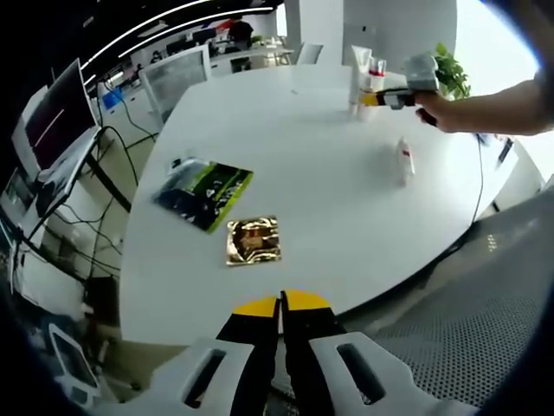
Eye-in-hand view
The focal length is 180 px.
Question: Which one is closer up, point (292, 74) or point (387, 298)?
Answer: That's point (387, 298).

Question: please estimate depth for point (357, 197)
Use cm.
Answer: 24.7 centimeters from the camera.

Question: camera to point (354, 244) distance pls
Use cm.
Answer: That's 20.5 centimeters.

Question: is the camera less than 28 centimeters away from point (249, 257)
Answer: yes

